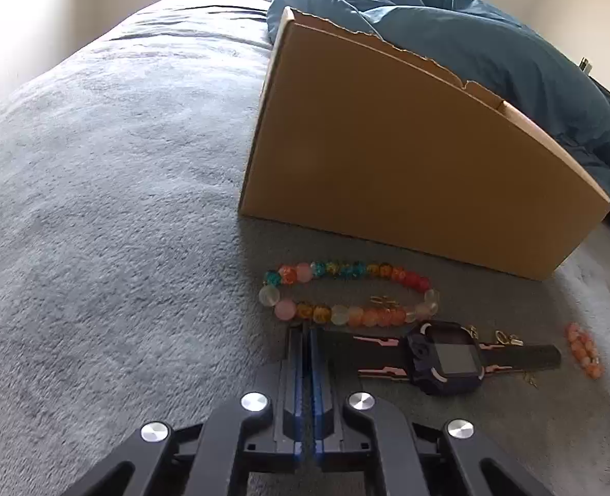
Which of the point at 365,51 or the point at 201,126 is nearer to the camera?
the point at 365,51

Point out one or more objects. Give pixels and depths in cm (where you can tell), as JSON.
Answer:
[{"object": "open cardboard box", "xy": [403, 149], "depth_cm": 15.1}, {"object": "multicoloured bead necklace", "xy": [346, 293]}, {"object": "small orange bead bracelet", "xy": [584, 349]}, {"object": "crumpled teal duvet", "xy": [454, 36], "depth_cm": 40.7}, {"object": "dark watch", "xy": [444, 355], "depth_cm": 14.4}]

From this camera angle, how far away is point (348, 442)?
6.8 centimetres

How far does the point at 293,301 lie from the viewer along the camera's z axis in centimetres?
14.5

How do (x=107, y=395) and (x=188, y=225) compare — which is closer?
(x=107, y=395)

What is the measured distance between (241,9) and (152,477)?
98.2 centimetres

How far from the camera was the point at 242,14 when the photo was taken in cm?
66.1

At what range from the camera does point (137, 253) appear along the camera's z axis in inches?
5.47

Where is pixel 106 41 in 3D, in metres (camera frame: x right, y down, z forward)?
(-0.378, -0.407, 0.425)

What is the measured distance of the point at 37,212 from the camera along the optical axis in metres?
0.132

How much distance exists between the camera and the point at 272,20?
0.557 metres

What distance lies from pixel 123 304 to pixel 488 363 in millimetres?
195

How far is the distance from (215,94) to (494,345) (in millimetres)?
332

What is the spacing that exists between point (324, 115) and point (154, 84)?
0.833 feet

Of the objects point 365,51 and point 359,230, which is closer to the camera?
point 365,51

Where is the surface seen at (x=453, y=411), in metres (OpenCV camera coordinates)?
(0.075, 0.080, 0.130)

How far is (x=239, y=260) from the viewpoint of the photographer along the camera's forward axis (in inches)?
6.13

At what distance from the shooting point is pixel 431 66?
300 mm
